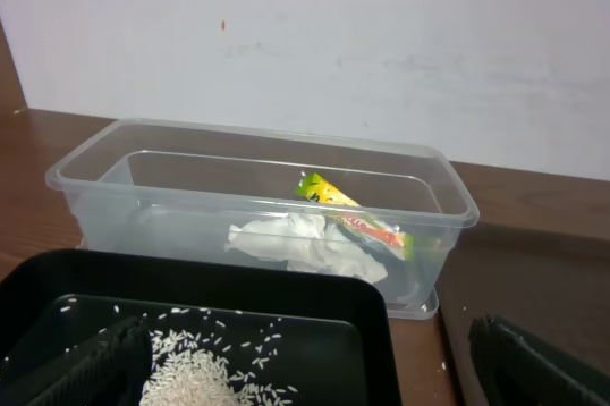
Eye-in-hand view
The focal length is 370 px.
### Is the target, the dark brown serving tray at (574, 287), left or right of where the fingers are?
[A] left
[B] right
[B]

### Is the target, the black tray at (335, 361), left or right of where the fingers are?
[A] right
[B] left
[A]

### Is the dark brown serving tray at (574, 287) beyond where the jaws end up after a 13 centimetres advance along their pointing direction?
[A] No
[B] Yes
[B]

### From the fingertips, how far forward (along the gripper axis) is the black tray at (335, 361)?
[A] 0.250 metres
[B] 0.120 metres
[B]

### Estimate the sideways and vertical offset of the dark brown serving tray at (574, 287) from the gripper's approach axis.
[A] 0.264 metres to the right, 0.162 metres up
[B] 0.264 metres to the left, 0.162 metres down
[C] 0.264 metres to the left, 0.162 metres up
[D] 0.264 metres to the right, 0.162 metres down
[D]

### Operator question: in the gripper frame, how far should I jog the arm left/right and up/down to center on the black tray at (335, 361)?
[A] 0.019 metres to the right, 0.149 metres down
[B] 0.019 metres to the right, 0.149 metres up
[A]

